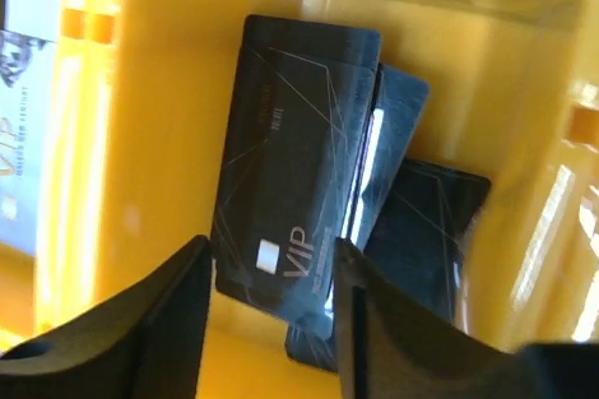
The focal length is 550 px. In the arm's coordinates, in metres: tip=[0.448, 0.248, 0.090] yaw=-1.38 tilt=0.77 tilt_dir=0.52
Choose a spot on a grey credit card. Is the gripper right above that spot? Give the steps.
Grey credit card: at (15, 31)
Going straight down, the gripper lands at: (319, 217)
Gap right in the image ≈ -0.127 m
Gap up in the image ≈ 0.068 m
Image right, in the arm's axes = (cos(yaw), sin(yaw)) = (cos(-1.38), sin(-1.38)) = (0.190, -0.982)
Image up, in the arm's axes = (-sin(yaw), cos(yaw)) = (0.982, 0.190)
Move = gap right × image right + gap up × image up = -0.127 × (0.190, -0.982) + 0.068 × (0.982, 0.190) = (0.043, 0.138) m
New position = tip + move = (0.448, 0.248) + (0.043, 0.138) = (0.491, 0.386) m
Distance to move = √(0.043² + 0.138²) = 0.145 m
Lined up (within 0.02 m)? 0.145 ≥ 0.02, so no
